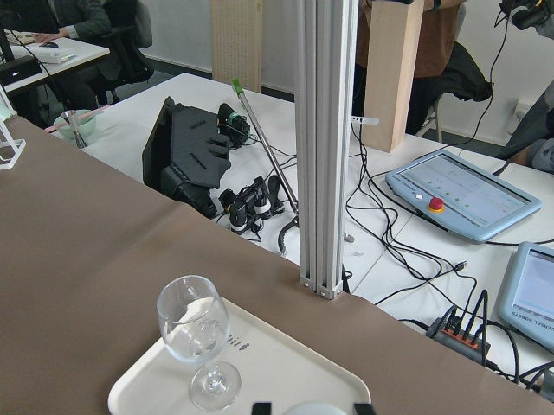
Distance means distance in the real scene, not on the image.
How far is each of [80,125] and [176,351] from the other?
1.08 meters

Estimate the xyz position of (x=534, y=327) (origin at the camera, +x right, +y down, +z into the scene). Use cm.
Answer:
(44.2, 20.9, 68.7)

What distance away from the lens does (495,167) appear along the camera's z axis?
1.08 meters

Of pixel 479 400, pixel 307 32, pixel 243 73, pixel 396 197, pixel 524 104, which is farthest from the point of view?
pixel 243 73

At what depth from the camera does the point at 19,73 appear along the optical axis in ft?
5.91

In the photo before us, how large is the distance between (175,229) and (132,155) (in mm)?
536

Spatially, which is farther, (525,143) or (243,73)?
(243,73)

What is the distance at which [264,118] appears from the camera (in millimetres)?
1388

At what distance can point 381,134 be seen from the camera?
1.17m

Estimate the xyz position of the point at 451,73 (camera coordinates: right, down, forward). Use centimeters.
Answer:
(80.4, -61.9, 185.5)

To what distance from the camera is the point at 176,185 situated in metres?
0.92

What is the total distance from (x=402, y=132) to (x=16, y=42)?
6.722ft

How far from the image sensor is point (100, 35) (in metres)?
2.39

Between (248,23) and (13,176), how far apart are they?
1989 mm

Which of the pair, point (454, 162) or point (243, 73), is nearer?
point (454, 162)

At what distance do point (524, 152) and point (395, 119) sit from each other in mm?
380

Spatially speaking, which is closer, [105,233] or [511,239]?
[105,233]

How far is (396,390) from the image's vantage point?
21.15 inches

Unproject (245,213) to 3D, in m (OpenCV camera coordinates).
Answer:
(-0.073, 0.017, 0.890)

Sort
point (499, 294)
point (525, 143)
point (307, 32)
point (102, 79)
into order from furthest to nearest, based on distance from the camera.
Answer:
point (102, 79), point (525, 143), point (499, 294), point (307, 32)

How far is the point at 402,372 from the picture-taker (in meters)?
0.56

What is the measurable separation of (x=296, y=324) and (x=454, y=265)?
40.3 centimetres

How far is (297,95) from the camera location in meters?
0.47
